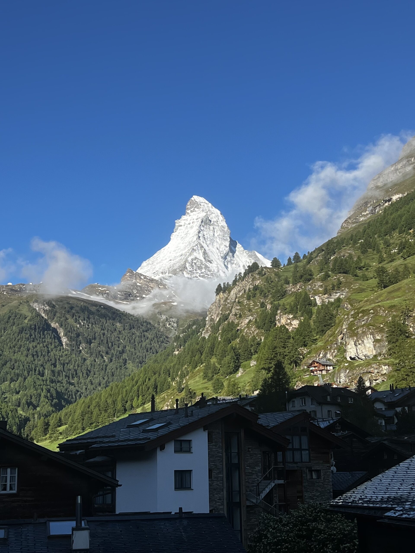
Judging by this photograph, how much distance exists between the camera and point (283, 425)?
50.5 metres

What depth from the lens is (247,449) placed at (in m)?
46.8

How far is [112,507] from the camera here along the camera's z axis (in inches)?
1687

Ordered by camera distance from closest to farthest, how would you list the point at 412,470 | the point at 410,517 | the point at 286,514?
the point at 410,517, the point at 412,470, the point at 286,514

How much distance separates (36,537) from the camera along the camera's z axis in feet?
76.1

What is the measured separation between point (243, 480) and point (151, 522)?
68.9ft

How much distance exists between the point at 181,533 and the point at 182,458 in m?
17.4

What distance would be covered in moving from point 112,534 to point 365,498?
33.4 feet

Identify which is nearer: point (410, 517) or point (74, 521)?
point (410, 517)

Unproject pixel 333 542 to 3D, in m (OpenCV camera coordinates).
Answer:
(5.85, 12.39, 28.53)

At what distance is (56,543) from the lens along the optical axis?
2294cm

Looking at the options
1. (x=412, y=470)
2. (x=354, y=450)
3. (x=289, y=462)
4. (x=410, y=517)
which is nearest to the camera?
(x=410, y=517)

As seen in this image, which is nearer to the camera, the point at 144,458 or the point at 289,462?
the point at 144,458

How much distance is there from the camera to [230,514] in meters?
44.2

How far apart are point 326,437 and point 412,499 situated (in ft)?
112

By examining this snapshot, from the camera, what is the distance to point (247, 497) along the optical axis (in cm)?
4534

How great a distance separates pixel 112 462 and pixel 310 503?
49.0ft

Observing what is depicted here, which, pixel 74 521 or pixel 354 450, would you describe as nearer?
pixel 74 521

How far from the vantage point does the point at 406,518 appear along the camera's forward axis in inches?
680

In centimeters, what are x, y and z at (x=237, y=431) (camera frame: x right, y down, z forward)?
(225, 1165, 4616)

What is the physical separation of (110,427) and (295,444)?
52.1ft

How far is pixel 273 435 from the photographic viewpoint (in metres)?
47.1

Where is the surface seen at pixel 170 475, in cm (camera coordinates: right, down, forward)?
(-250, 1352, 4162)
